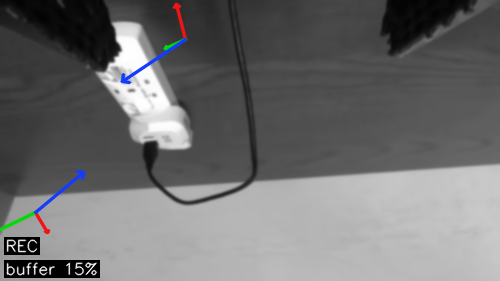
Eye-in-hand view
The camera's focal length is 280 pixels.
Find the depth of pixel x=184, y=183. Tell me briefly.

It's about 62.4 centimeters away.

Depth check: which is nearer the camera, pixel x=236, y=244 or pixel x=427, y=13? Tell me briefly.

Pixel x=427, y=13, it seems.

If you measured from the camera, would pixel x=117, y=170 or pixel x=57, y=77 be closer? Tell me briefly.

Pixel x=57, y=77 is closer.

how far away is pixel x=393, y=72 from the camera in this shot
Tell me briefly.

It's 34.3 centimeters away.

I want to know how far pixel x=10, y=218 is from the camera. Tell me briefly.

The depth is 62.2 centimeters.

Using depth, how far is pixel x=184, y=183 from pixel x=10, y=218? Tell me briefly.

I get 38.5 centimeters.

